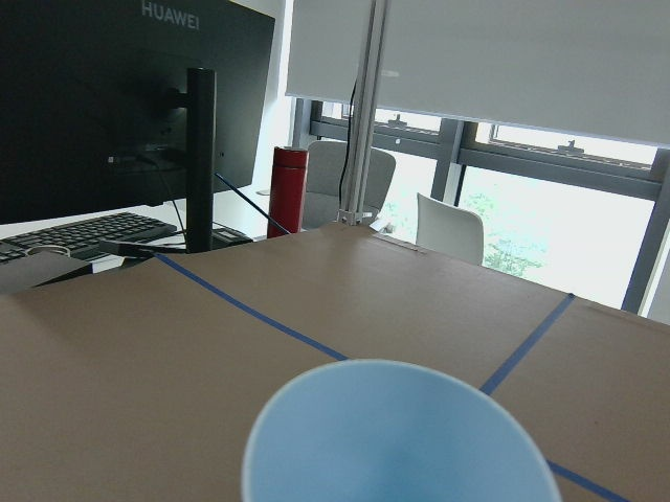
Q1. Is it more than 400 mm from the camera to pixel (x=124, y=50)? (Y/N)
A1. Y

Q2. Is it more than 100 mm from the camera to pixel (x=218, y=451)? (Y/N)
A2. Y

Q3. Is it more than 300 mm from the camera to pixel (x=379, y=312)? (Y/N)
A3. Y

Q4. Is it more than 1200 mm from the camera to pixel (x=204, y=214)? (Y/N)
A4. N

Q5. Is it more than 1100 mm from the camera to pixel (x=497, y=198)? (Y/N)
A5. Y

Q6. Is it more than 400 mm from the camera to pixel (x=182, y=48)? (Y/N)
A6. Y

